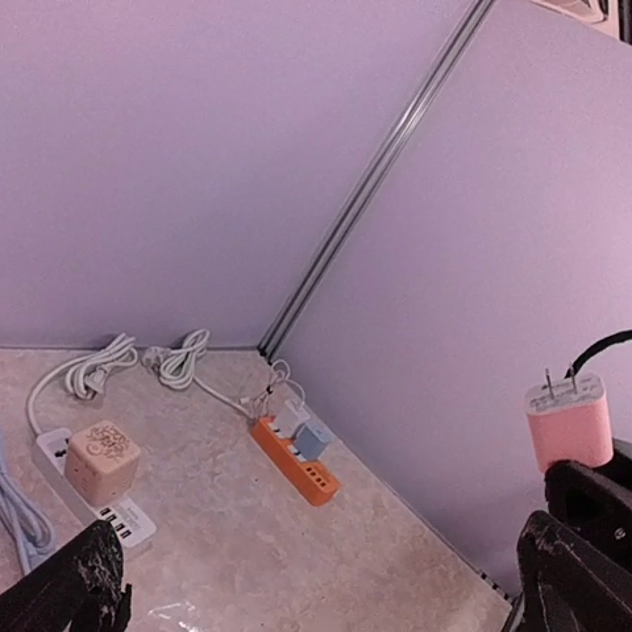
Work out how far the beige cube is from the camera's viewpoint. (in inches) Roughly 15.1 inches.
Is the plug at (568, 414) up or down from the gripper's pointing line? Down.
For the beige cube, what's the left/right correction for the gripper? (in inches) Left: 7.6 inches.
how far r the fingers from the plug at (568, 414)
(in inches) Roughly 6.3 inches.
